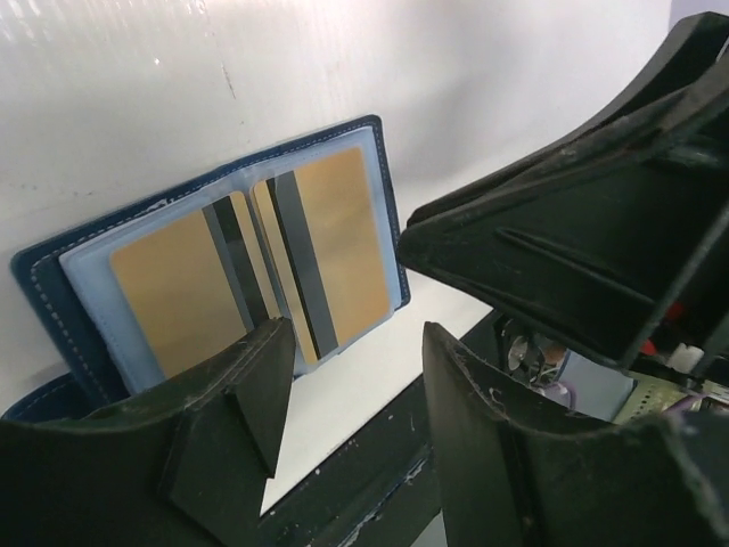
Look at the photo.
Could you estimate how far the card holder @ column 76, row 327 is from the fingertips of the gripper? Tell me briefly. From the end effector fingertips to the card holder @ column 76, row 327 it is 8.5 centimeters.
